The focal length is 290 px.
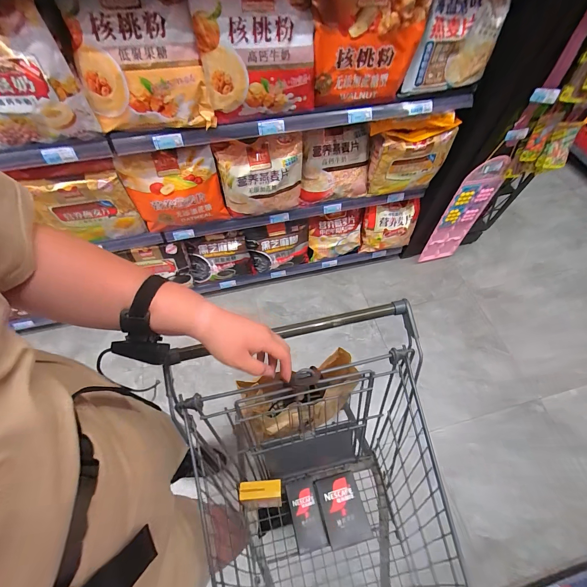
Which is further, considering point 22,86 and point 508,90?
point 508,90

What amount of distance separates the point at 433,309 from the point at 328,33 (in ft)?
4.222

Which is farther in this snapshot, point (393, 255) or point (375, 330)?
point (393, 255)

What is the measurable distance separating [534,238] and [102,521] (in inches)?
88.71

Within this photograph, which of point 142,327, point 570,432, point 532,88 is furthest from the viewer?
point 570,432

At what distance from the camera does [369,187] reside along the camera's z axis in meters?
1.208

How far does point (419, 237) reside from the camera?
1.505 metres

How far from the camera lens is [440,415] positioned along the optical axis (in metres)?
1.307

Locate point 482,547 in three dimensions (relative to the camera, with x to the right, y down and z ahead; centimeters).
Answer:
(70.8, 95.3, 107.6)

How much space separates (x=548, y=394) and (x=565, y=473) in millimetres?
317

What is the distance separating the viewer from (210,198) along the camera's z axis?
1073 mm

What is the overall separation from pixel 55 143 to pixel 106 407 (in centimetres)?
87.3

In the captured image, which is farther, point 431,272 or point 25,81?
point 431,272

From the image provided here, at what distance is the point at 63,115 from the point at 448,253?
1.760m

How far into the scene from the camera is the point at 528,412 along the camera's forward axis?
1.290 metres

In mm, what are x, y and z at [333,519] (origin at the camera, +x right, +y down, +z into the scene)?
(102, 574, 731)

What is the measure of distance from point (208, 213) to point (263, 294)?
622 mm

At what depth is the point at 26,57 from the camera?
26.19 inches

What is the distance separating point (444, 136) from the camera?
1.039 m

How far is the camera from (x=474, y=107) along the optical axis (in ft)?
3.325

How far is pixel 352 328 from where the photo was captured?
1.466m

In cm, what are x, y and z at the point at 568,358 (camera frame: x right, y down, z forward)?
(135.7, 32.1, 141.6)

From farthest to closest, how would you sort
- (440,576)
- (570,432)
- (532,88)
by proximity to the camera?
1. (570,432)
2. (440,576)
3. (532,88)
